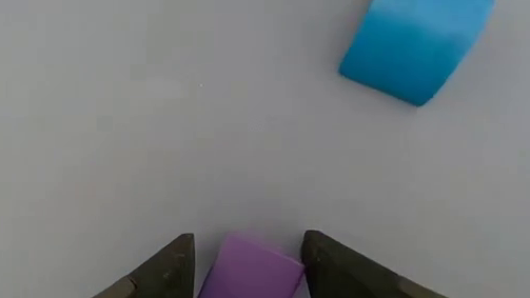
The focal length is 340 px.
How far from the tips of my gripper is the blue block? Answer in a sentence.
Measured from the fingertips, the blue block is 7.6 centimetres away.
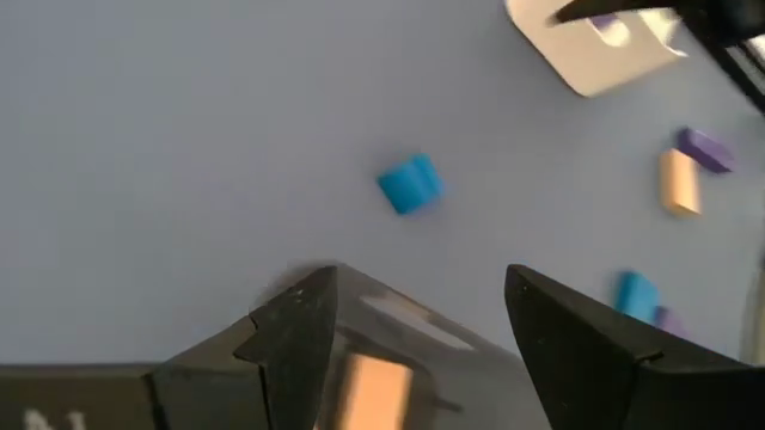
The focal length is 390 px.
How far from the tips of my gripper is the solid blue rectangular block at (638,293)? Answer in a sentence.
Measured from the fingertips, the solid blue rectangular block at (638,293) is 28.1 centimetres away.
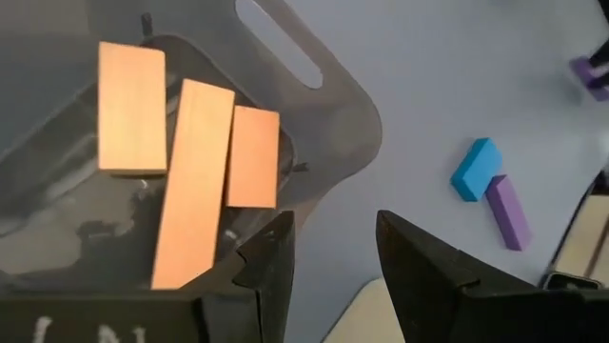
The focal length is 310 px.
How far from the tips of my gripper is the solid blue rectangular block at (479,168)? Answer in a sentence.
Measured from the fingertips, the solid blue rectangular block at (479,168) is 23.2 centimetres away.
